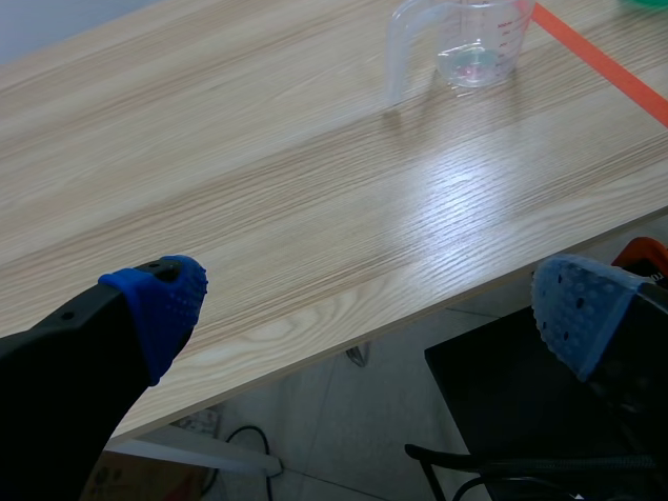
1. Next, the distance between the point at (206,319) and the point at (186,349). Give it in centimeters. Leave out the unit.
2.7
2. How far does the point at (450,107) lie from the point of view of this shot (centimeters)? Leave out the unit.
38.2
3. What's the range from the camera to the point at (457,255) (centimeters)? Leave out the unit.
30.6
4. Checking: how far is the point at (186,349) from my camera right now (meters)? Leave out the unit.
0.310
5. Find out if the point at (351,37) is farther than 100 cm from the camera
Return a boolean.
False
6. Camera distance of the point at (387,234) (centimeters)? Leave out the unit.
32.8
